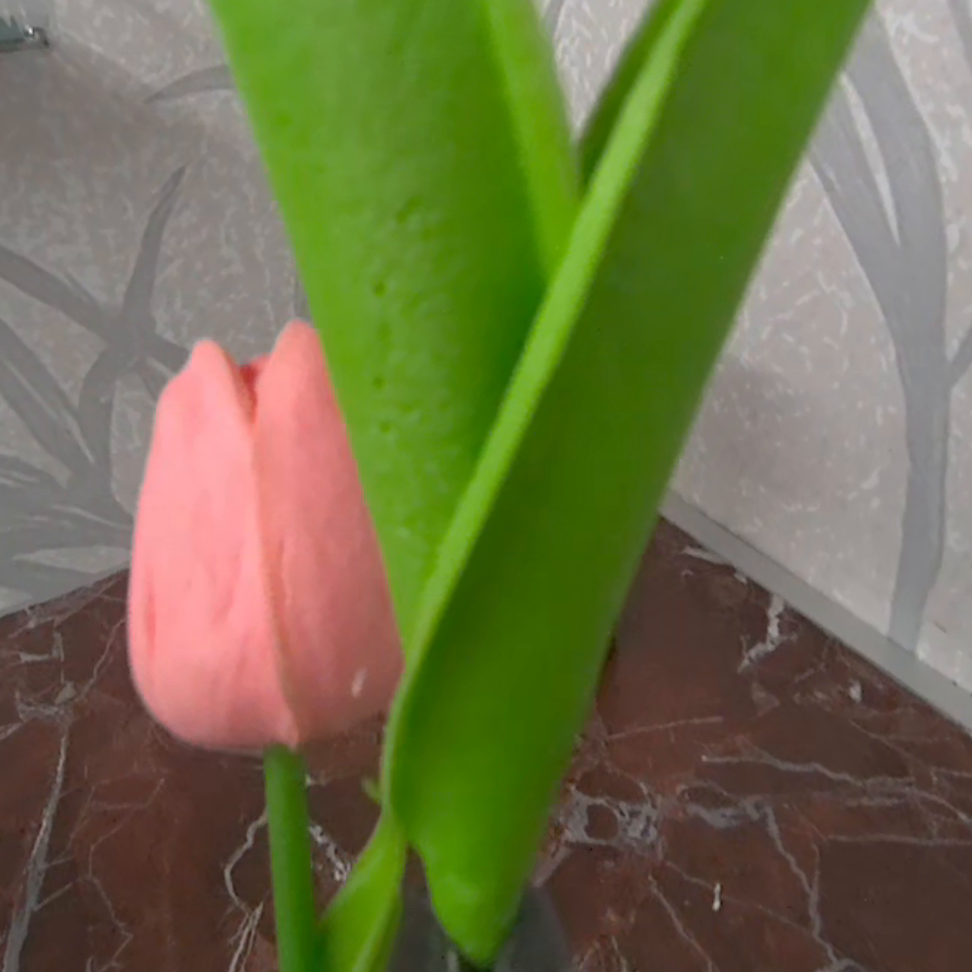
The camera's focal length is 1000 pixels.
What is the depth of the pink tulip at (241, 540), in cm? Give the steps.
Actual span: about 4.6 cm
Edge pixels: (201, 342), (284, 745)
Span in pixels = sqrt((284 - 201)^2 + (745 - 342)^2) = 411 px
Depth = focal length * actual span / span in pixels = 1000 * 4.6 / 411 = 11.2 cm
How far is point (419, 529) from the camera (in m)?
0.073
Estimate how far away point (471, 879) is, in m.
0.080
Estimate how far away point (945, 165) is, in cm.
47.1
